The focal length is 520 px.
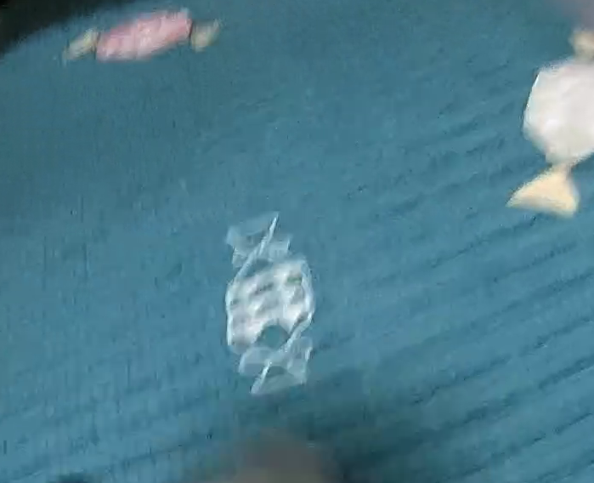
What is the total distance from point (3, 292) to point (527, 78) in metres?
0.385

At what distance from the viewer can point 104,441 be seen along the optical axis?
231mm

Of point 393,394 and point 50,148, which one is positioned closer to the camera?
point 393,394

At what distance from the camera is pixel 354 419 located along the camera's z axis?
21.7 cm

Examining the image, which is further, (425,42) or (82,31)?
(82,31)

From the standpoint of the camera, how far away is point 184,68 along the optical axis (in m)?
0.413

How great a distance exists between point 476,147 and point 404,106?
0.186ft

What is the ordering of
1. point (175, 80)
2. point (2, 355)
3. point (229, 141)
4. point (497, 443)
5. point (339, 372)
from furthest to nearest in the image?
1. point (175, 80)
2. point (229, 141)
3. point (2, 355)
4. point (339, 372)
5. point (497, 443)

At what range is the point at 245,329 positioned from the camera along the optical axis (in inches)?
10.04

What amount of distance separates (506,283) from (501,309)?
0.015 m

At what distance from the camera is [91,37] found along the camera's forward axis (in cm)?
50.1

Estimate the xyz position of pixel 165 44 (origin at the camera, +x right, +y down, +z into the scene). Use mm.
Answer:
(-111, -185, 447)

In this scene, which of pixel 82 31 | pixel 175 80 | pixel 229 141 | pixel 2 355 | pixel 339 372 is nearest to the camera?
pixel 339 372

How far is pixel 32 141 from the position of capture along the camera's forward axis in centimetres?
40.7

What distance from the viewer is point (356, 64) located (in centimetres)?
36.6

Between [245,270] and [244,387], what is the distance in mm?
66

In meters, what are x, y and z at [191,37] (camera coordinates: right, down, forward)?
(-0.086, -0.188, 0.443)

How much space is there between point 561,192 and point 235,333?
198 mm

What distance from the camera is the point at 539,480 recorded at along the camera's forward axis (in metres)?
0.185

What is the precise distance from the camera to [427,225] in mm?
272

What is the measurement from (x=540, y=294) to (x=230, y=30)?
1.101 ft

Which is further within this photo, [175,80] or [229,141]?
[175,80]

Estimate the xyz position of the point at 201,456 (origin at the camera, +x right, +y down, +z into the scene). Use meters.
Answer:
(-0.042, 0.097, 0.219)
